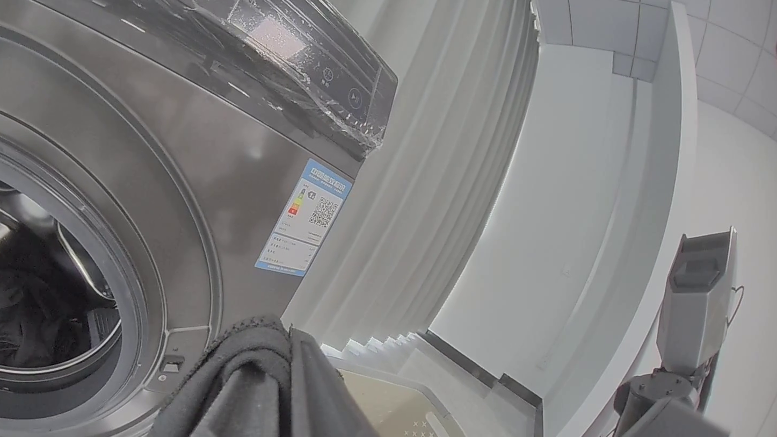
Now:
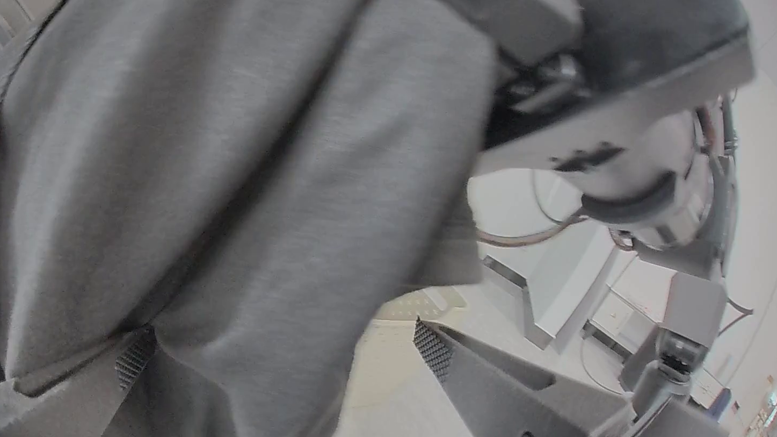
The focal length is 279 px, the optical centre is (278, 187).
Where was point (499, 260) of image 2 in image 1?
[516, 379]
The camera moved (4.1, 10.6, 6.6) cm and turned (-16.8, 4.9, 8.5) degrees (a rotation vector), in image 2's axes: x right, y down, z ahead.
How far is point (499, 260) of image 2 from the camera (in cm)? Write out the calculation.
In image 1: (516, 379)
Lens distortion: too large to triangulate
Depth: about 191.5 cm
